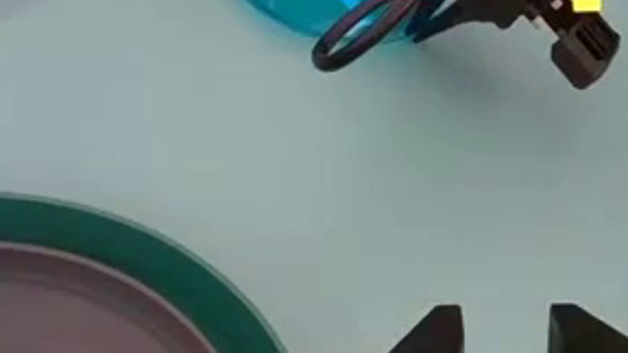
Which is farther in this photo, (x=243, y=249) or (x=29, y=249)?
(x=243, y=249)

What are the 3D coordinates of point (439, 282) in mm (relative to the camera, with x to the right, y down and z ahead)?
(64, 54, 353)

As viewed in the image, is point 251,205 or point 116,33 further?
point 116,33

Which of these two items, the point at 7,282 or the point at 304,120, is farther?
the point at 304,120

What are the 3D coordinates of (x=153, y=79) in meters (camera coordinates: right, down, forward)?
(-0.083, -0.051, 0.400)

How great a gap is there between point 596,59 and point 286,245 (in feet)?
0.61

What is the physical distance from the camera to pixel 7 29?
0.40 meters

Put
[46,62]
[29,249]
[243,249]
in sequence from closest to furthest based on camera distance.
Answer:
[29,249], [243,249], [46,62]

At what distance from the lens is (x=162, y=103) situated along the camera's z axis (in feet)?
1.28

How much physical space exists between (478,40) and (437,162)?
0.385 ft

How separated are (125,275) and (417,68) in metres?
0.24

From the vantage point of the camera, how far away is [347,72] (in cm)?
43.0

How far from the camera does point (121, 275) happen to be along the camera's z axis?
0.928 ft

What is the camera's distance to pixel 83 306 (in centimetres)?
28.5

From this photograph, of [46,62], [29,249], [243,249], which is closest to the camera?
[29,249]

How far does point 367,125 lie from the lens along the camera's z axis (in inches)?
16.05

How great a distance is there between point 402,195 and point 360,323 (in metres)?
0.08

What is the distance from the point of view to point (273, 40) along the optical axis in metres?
0.43

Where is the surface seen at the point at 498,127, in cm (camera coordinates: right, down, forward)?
(11.4, -3.1, 42.7)

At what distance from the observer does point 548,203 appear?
0.40 m

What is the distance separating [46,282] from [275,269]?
101 mm

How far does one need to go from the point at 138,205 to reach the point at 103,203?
0.01 meters

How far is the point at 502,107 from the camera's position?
1.434 ft
